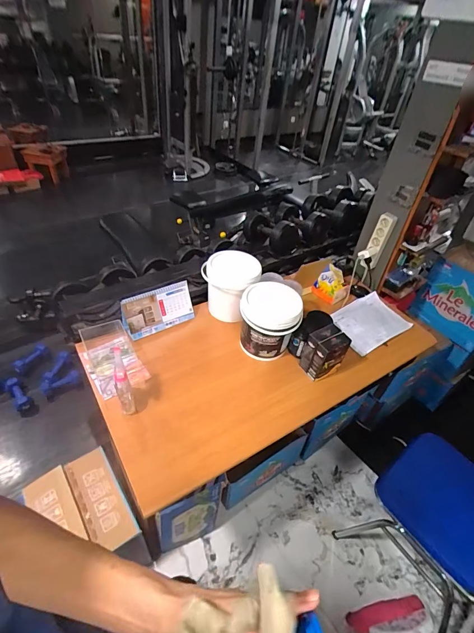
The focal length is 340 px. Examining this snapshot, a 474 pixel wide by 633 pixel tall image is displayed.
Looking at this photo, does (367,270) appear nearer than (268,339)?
No

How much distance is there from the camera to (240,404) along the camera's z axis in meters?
1.060

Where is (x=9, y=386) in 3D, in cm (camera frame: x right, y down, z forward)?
(-136.9, 42.0, 204.5)

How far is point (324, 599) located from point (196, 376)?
1.123 m

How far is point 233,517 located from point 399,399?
1133 mm

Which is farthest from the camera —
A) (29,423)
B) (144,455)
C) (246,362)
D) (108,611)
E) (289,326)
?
(29,423)

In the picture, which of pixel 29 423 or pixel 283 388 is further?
pixel 29 423

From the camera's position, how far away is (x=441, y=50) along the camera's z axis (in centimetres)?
110.0

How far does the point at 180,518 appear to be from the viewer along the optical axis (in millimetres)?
1285

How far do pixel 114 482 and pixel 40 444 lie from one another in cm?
83.7

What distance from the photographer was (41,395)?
2.034 metres

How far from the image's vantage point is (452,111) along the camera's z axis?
1.223 metres

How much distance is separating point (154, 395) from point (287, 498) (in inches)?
40.29

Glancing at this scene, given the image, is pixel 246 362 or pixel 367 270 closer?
pixel 246 362

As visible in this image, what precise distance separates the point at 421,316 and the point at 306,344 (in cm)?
118.5

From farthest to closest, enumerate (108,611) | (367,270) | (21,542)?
(367,270) → (21,542) → (108,611)

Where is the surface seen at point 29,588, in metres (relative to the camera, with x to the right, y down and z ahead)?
(-0.203, 0.266, 0.333)

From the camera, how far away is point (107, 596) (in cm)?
30.7

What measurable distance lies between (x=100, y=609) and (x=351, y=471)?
1.778m

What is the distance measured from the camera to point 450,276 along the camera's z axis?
5.779 ft

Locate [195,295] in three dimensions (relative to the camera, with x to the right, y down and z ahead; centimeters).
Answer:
(-17.6, -8.9, 143.3)

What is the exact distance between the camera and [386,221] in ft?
4.972

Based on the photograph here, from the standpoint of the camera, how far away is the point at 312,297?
4.989 ft
